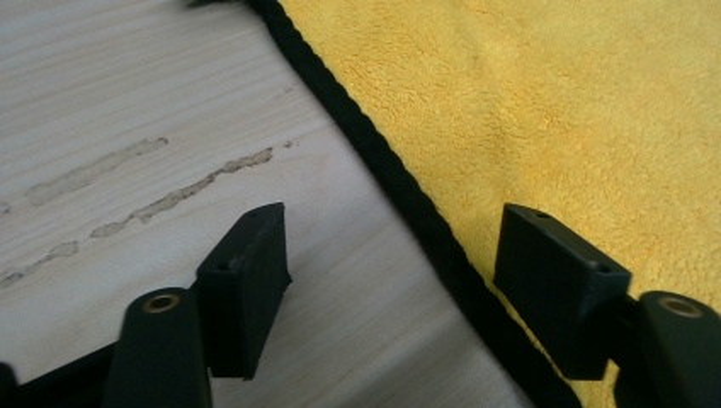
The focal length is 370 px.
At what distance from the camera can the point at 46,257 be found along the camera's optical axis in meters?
0.11

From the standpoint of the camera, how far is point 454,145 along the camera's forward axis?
0.13 meters

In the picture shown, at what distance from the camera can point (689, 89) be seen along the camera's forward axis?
5.91 inches

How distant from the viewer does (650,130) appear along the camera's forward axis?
0.14 metres

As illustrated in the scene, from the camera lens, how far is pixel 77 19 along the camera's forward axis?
0.515ft

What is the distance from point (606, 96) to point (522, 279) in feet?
0.35

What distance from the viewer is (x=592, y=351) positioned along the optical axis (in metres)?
0.07

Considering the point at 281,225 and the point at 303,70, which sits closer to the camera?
the point at 281,225

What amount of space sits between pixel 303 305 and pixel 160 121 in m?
0.09

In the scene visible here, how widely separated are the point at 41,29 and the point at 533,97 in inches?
8.01

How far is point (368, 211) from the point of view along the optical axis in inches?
4.77

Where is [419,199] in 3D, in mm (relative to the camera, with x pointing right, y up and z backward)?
(19, 2, -123)

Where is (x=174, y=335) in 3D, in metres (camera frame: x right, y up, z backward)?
(-0.029, -0.020, -0.057)

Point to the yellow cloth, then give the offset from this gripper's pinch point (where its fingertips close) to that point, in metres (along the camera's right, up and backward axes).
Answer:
(551, 109), offset (0.064, 0.044, -0.029)

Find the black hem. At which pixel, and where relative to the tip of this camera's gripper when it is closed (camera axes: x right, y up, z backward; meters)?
[398, 182], offset (0.003, 0.015, -0.012)

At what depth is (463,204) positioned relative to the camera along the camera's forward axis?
0.12 metres

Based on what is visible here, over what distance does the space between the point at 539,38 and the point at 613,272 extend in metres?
0.13

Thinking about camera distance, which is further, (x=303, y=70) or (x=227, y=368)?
(x=303, y=70)

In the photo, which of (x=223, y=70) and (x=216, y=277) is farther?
(x=223, y=70)
